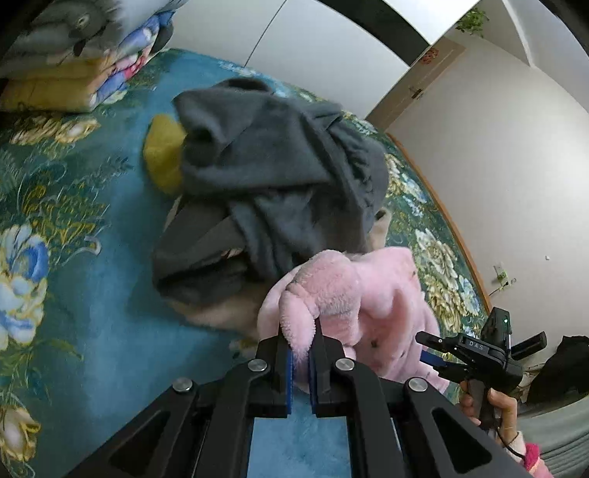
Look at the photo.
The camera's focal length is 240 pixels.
### How far away from the viewer does the spot at (160, 331) sit?
0.26 m from the camera.

### How far away from the viewer does the spot at (479, 195) sit?
1.79 m from the camera.

### How far away from the viewer does the spot at (408, 99) sit?
2.41 m from the camera.

